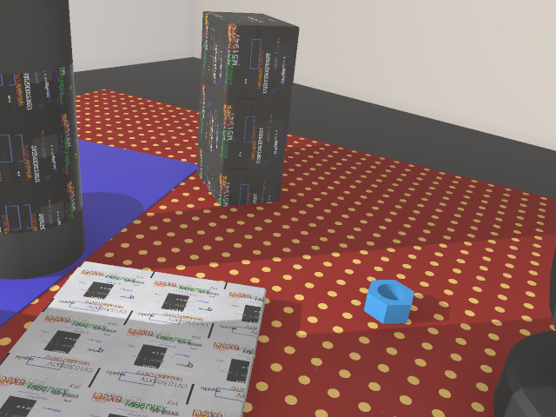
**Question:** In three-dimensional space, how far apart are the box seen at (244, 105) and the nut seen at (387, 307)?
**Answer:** Just about 23.1 cm.

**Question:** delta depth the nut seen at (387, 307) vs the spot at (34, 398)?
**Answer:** 11.3 cm.

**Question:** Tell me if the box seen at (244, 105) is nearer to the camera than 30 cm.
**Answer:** no

